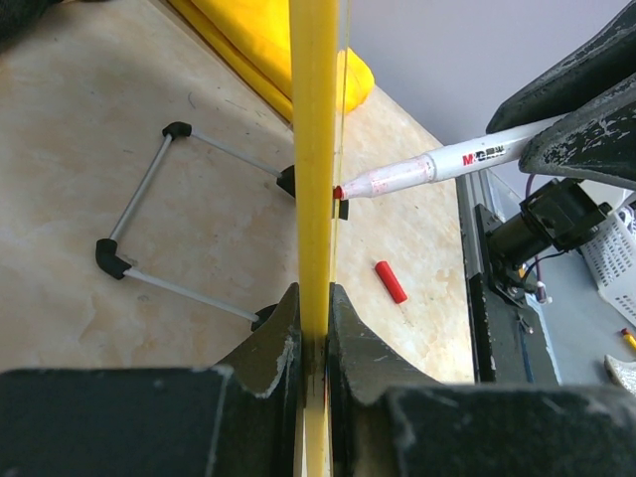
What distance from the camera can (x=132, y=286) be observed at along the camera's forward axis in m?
0.242

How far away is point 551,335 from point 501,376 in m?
0.196

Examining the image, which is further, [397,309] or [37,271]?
[397,309]

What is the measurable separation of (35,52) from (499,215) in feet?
2.233

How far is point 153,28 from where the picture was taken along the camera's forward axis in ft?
1.346

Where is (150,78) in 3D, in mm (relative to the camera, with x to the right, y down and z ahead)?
(-142, -136, 362)

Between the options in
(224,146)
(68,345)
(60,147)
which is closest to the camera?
(68,345)

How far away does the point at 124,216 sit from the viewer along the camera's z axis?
0.263 metres

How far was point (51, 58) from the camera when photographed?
0.303 m

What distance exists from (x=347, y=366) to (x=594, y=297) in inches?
35.87

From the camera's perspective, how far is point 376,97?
28.01 inches

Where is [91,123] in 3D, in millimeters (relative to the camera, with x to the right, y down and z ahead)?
(-155, -79, 291)

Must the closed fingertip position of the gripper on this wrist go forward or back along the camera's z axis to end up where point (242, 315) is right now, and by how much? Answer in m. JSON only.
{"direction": "forward", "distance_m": 0.128}

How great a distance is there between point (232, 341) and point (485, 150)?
191mm

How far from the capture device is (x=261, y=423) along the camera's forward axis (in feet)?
0.166

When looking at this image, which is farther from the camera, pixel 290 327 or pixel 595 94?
pixel 595 94

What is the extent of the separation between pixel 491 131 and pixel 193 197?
8.88 inches

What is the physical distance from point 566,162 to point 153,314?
0.211m

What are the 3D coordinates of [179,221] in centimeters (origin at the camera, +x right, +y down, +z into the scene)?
(-9.4, -1.2, 29.1)

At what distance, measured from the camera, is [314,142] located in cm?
6.7

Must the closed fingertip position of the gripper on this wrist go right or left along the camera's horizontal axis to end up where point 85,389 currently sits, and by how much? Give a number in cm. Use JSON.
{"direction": "left", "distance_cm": 1.7}

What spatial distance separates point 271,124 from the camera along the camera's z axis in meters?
0.445

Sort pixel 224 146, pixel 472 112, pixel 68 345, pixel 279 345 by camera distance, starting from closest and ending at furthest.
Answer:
pixel 279 345 → pixel 68 345 → pixel 224 146 → pixel 472 112

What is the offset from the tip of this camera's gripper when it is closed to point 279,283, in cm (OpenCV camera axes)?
(-2.7, 1.4, 16.8)

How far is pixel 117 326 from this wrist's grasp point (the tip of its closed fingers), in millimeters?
131

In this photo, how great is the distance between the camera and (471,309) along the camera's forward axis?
1.611ft

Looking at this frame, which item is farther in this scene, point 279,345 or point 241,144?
point 241,144
